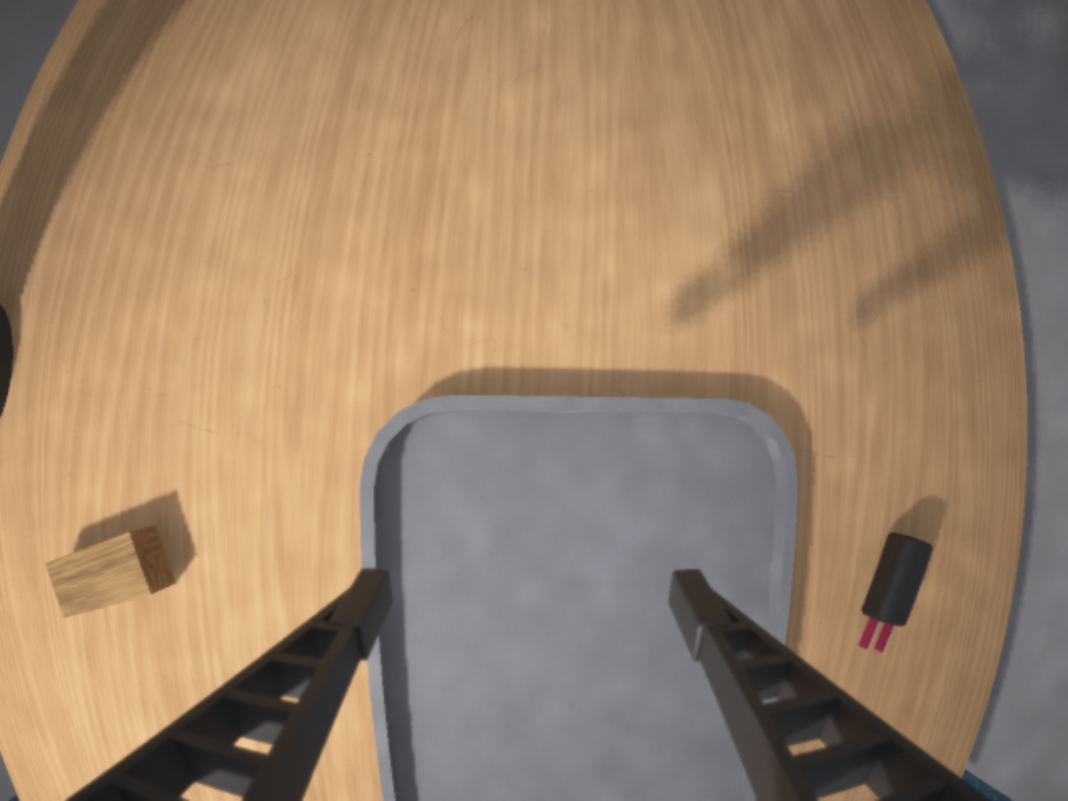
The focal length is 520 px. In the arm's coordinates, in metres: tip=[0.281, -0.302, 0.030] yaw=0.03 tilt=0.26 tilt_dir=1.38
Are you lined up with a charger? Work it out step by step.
Charger: at (895, 586)
Where the gripper would land: (518, 527)
Offset right in the image ≈ 0.177 m
Offset up in the image ≈ -0.038 m
Image right, in the arm's axes = (cos(yaw), sin(yaw)) = (cos(0.03), sin(0.03)) = (1.000, 0.030)
Image up, in the arm's axes = (-sin(yaw), cos(yaw)) = (-0.030, 1.000)
Move = offset right × image right + offset up × image up = 0.177 × (1.000, 0.030) + (-0.038) × (-0.030, 1.000) = (0.178, -0.033) m
New position = tip + move = (0.281, -0.302) + (0.178, -0.033) = (0.459, -0.335) m
Distance to move = √(0.178² + (-0.033)²) = 0.181 m
Lined up (within 0.02 m)? 0.181 ≥ 0.02, so no
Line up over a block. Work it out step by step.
Block: at (110, 573)
Where the gripper would land: (518, 527)
Offset right in the image ≈ -0.186 m
Offset up in the image ≈ -0.029 m
Image right, in the arm's axes = (cos(yaw), sin(yaw)) = (cos(0.03), sin(0.03)) = (1.000, 0.030)
Image up, in the arm's axes = (-sin(yaw), cos(yaw)) = (-0.030, 1.000)
Move = offset right × image right + offset up × image up = -0.186 × (1.000, 0.030) + (-0.029) × (-0.030, 1.000) = (-0.185, -0.035) m
New position = tip + move = (0.281, -0.302) + (-0.185, -0.035) = (0.096, -0.337) m
Distance to move = √((-0.185)² + (-0.035)²) = 0.188 m
Lined up already (within 0.02 m)? 0.188 ≥ 0.02, so no
